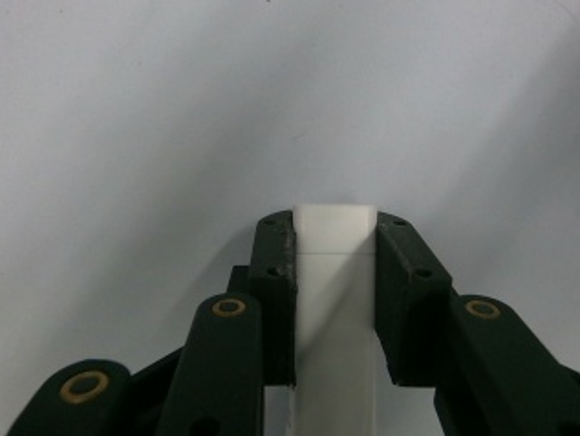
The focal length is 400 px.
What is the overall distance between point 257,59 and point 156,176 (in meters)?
0.045

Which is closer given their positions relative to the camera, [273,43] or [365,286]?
[365,286]

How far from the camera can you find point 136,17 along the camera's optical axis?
117 mm

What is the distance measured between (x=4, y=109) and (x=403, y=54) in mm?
118

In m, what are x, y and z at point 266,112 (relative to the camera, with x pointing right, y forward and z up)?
(-0.007, 0.115, 0.030)

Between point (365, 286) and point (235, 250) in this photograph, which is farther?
point (235, 250)

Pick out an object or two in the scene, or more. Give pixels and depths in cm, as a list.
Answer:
- white stick (333, 301): 8.9 cm

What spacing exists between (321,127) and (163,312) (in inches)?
2.74

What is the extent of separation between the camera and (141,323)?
0.114m

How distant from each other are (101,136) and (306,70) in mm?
63

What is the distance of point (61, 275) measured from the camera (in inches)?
4.55

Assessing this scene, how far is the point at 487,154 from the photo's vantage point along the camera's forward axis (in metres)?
0.112

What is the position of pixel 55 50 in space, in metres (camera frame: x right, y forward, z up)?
(-0.069, 0.118, 0.049)

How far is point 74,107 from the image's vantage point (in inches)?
4.60

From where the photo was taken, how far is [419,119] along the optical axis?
0.113 meters

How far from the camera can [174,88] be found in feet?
0.380

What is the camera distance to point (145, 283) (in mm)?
115
